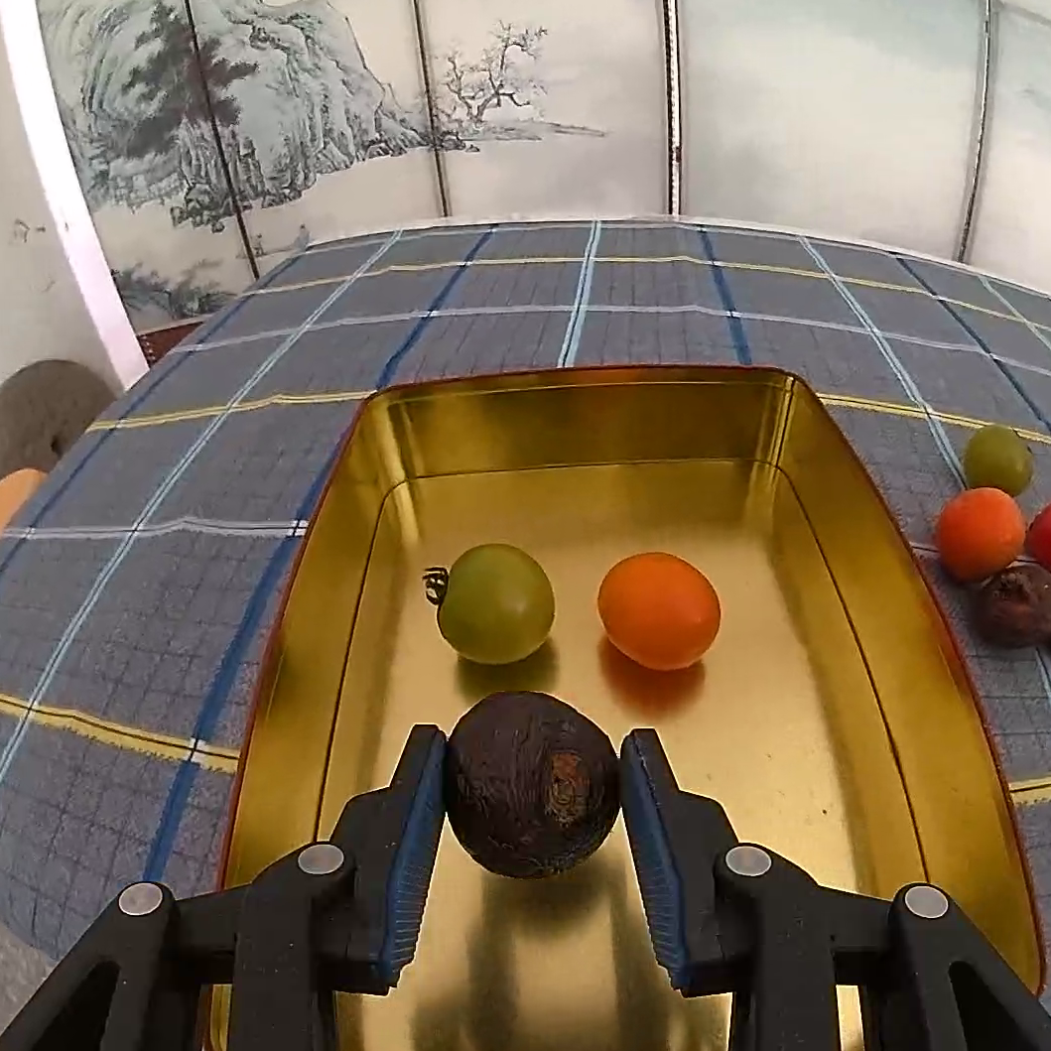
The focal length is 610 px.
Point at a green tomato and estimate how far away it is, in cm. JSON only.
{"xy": [496, 602], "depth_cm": 17.7}
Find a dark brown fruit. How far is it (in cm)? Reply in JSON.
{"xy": [535, 798], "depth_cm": 10.5}
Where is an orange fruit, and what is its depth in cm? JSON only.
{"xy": [659, 608], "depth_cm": 17.4}
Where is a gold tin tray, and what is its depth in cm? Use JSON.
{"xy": [854, 499], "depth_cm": 18.2}
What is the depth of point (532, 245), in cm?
48.5
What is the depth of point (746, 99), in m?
0.641
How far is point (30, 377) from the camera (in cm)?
105.6
